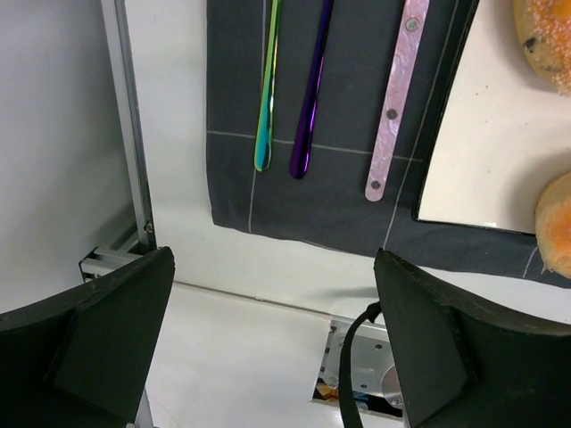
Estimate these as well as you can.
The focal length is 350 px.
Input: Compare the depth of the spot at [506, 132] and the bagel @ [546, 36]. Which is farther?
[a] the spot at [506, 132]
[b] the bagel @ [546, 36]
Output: [a] the spot at [506, 132]
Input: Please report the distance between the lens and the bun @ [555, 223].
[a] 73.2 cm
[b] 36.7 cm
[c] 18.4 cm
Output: [c] 18.4 cm
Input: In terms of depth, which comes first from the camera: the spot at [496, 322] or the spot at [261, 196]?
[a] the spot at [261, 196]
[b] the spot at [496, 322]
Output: [b] the spot at [496, 322]
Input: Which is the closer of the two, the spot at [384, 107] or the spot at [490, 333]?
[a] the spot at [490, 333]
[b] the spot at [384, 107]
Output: [a] the spot at [490, 333]
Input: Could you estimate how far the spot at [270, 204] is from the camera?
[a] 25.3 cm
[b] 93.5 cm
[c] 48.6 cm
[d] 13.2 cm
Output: [a] 25.3 cm
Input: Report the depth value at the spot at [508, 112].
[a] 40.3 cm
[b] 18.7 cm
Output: [b] 18.7 cm
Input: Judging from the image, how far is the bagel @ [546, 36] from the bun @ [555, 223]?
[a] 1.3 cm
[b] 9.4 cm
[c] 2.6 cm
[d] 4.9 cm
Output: [b] 9.4 cm
